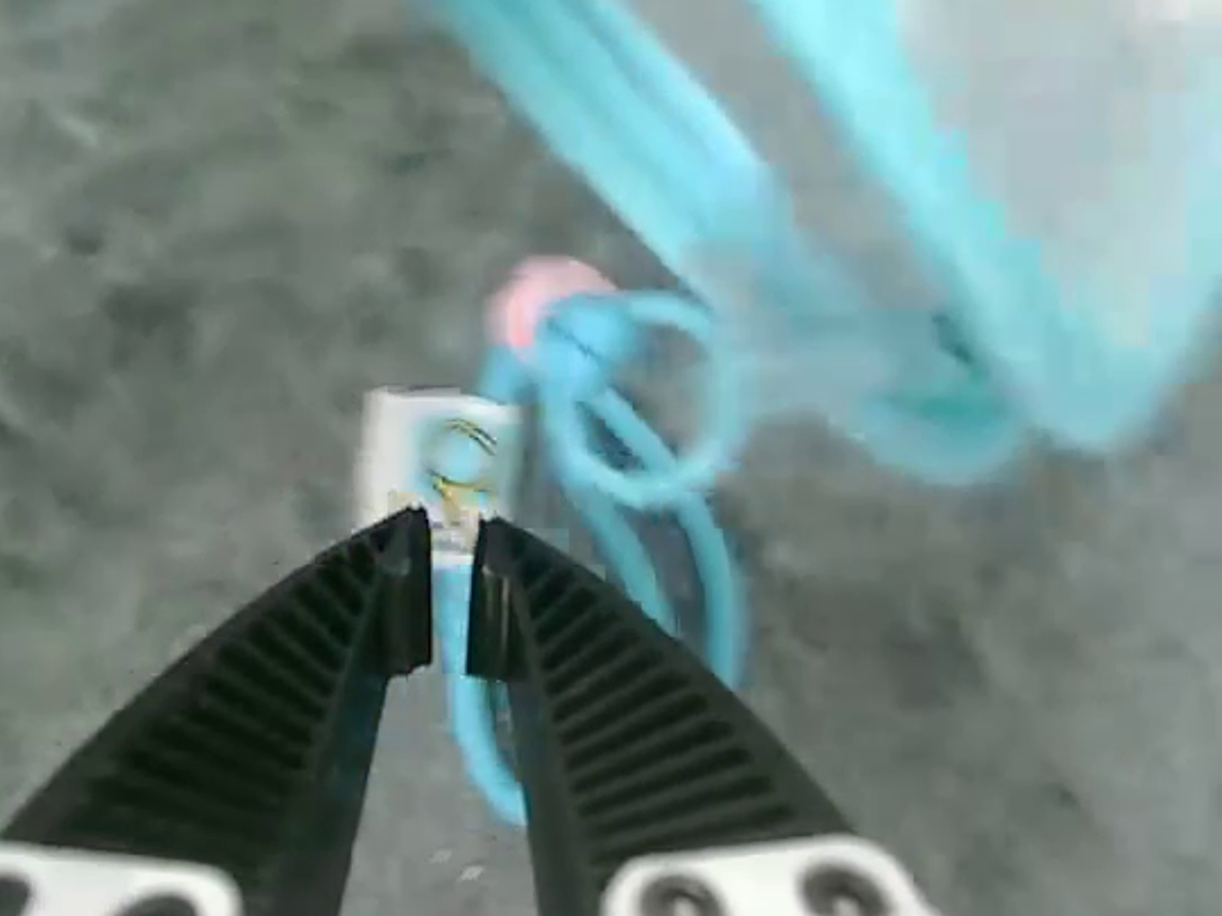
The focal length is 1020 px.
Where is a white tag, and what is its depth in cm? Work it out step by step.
Position in the image: (438, 450)
Edge pixels: (359, 469), (512, 488)
Size in the image = √((512 - 359)² + (488 - 469)²) = 154 px
Actual size ≈ 2.6 cm
Distance = focal length × actual size / size in the image = 1020 × 2.6 / 154 = 17.2 cm
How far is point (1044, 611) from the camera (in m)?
0.183
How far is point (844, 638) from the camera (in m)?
0.180
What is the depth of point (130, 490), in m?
0.170
